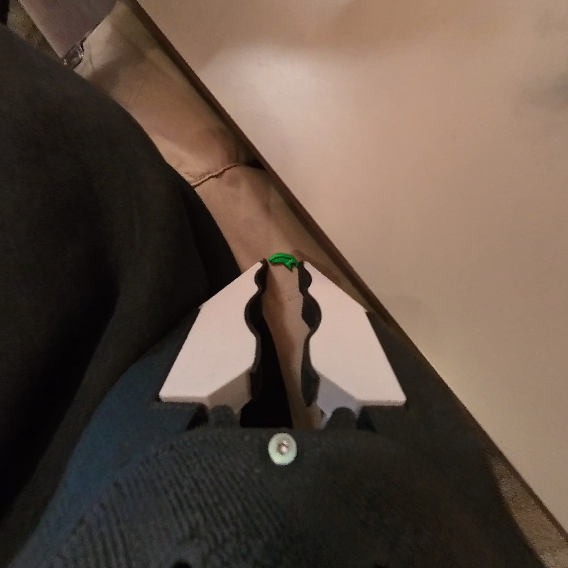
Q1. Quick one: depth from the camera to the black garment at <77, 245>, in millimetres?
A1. 81mm

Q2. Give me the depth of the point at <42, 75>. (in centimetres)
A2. 8.7cm

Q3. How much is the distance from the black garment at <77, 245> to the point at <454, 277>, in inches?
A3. 5.4in

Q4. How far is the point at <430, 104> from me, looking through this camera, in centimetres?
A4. 9.1cm

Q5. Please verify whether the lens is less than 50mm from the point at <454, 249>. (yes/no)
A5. no

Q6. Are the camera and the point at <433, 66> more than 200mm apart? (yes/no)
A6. no

